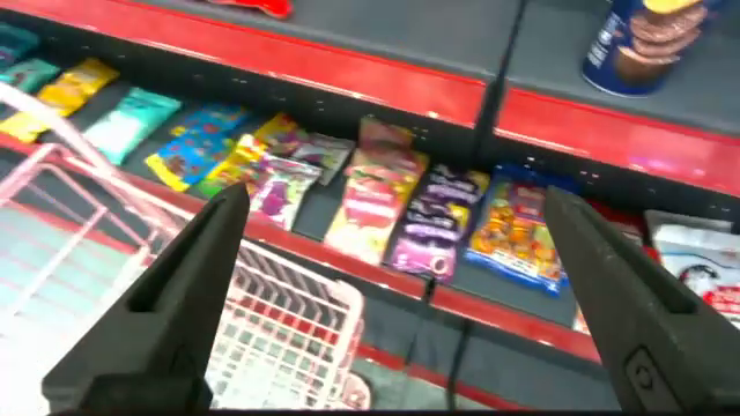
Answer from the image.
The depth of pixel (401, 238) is 676 millimetres.
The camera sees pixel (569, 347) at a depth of 619 millimetres.
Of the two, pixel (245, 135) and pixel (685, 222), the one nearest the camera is pixel (685, 222).
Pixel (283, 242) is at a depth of 708 millimetres.
